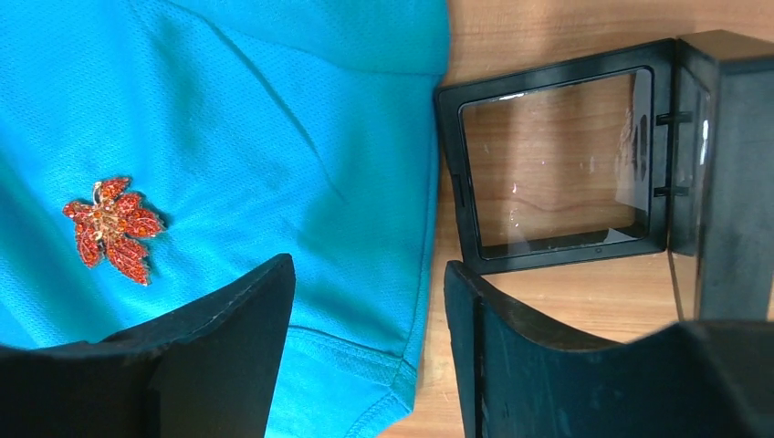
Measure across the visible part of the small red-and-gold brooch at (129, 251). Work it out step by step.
Real size ≈ 3.8 cm
Edge pixels: (93, 203), (149, 277)
Size in pixels = √((149 - 93)² + (277 - 203)²) = 93 px
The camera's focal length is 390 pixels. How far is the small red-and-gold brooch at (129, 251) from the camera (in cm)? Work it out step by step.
Distance = focal length · real size / size in pixels = 390 · 3.8 / 93 = 15.9 cm
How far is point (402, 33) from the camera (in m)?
0.125
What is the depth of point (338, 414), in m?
0.195
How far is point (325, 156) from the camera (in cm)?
14.3
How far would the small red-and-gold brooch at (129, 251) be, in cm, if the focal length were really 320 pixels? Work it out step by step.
Distance = focal length · real size / size in pixels = 320 · 3.8 / 93 = 13.1 cm
